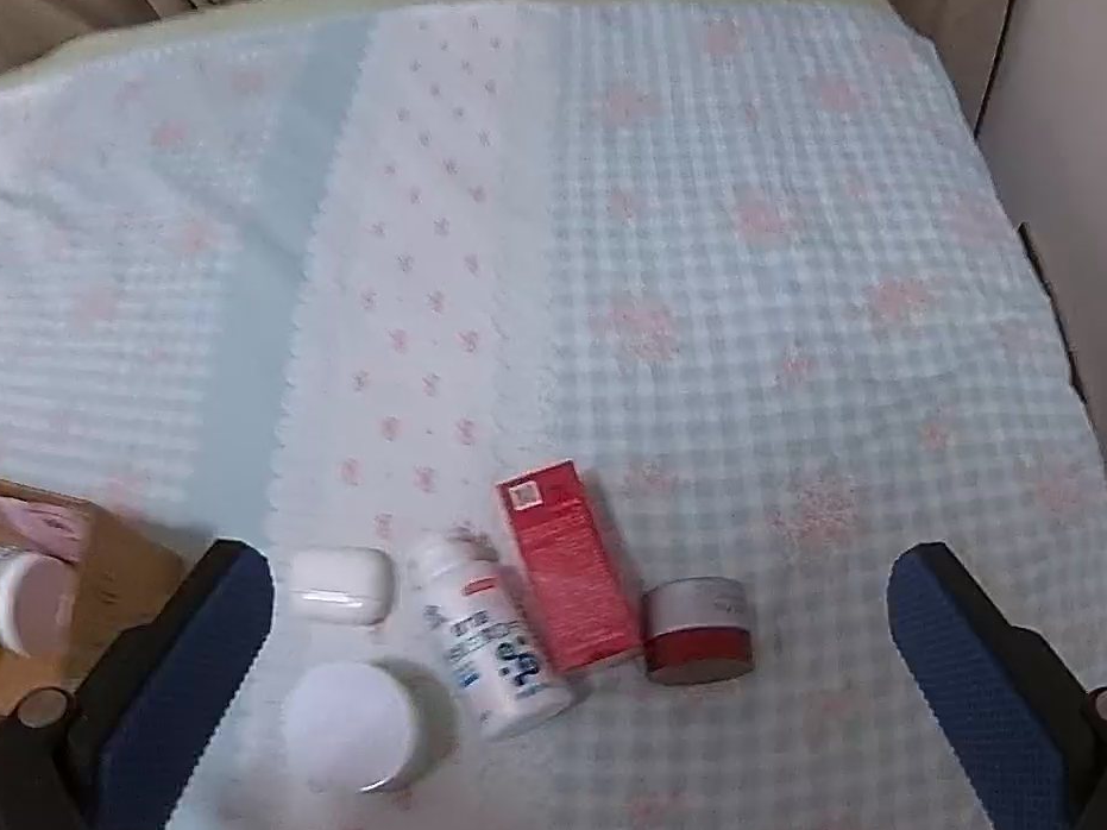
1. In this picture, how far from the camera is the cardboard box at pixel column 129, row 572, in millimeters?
Close to 318 mm.
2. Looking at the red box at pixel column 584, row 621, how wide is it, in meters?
Somewhere near 0.038 m.
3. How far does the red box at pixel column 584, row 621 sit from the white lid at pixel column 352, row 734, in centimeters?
roughly 12.4 cm
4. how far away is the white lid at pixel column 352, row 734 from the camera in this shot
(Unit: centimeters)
Close to 29.6 cm.
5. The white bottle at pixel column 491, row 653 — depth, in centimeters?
It's about 30.7 cm away.
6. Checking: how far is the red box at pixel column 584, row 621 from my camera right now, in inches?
The depth is 12.4 in.
